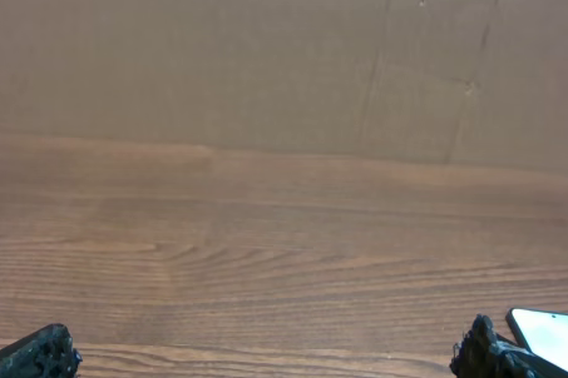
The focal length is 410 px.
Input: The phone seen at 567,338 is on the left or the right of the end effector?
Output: That's right.
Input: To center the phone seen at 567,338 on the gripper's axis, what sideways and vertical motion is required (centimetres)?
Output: Move the gripper 23.5 centimetres to the right and 16.7 centimetres down.
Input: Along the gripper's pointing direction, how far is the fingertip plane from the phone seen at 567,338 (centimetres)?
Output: The phone seen at 567,338: 17.2 centimetres.
